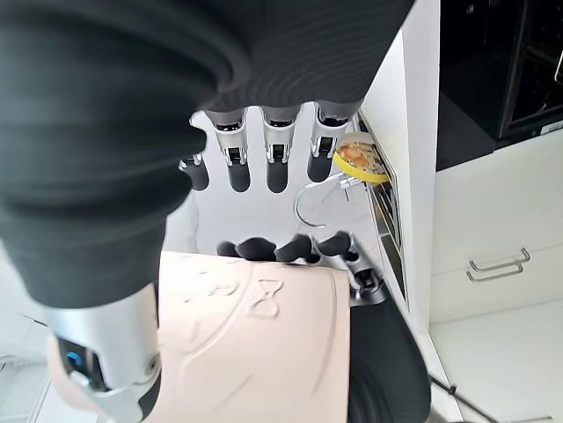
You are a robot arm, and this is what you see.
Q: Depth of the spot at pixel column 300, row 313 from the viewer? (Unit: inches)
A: 5.8 in.
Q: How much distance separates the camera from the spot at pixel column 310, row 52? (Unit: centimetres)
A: 7.0 cm.
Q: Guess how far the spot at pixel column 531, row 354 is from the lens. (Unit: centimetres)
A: 90.8 cm.
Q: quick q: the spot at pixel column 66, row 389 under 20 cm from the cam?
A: Yep.
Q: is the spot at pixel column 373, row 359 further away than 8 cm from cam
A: Yep.
